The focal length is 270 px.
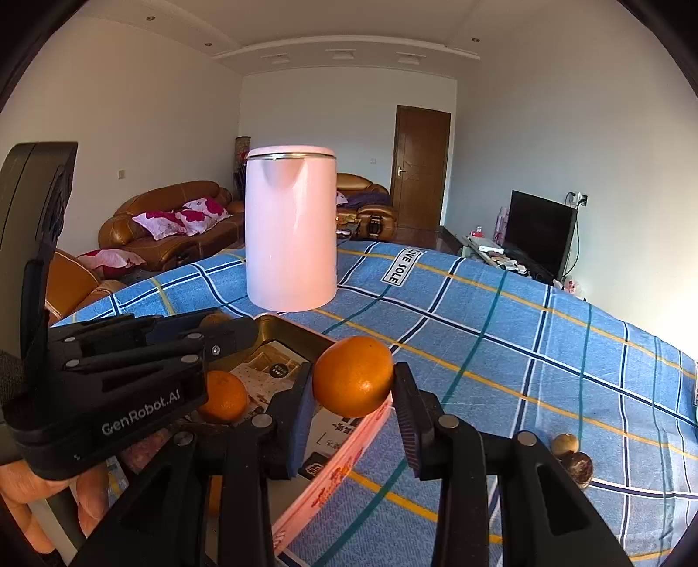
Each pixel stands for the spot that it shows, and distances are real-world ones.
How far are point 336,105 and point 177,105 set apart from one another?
7.809 feet

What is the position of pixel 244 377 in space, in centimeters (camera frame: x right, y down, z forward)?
(-10.4, 7.4, 23.9)

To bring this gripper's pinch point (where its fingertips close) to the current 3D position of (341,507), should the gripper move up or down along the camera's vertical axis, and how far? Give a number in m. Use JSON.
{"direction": "down", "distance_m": 0.100}

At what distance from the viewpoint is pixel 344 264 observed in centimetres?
46.5

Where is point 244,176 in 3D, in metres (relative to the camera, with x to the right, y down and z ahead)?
(-1.558, -1.804, 3.381)

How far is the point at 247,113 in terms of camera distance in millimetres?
3420

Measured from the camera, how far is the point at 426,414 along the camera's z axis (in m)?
0.077

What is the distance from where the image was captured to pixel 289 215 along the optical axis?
30.5cm

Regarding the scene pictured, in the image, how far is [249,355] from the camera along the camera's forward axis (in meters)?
0.262

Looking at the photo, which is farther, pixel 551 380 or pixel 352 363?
pixel 551 380

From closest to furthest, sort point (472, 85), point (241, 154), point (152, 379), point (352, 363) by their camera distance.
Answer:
point (152, 379), point (352, 363), point (472, 85), point (241, 154)

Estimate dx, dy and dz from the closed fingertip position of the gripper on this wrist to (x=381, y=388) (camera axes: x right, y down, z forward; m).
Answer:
(0.011, -0.001, -0.026)

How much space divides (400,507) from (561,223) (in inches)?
65.17

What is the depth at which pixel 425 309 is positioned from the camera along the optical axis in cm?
36.2

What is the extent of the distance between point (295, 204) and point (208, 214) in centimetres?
266.7

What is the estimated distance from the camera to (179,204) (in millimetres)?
2267

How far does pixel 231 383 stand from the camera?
0.190m

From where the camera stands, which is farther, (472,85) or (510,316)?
(472,85)

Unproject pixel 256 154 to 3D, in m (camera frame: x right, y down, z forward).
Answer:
(-0.116, -0.178, 0.277)

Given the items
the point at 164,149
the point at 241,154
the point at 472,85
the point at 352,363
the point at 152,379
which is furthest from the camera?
the point at 241,154

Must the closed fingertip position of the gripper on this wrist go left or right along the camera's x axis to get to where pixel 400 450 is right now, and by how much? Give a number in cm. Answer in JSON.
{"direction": "right", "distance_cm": 3.6}

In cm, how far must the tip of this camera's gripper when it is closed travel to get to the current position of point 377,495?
10.0

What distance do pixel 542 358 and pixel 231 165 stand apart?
461.9cm

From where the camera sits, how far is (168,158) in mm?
2318

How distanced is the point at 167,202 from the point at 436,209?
152.61 inches

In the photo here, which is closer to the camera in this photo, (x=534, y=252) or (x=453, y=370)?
(x=453, y=370)

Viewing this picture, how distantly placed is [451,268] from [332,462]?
0.339 m
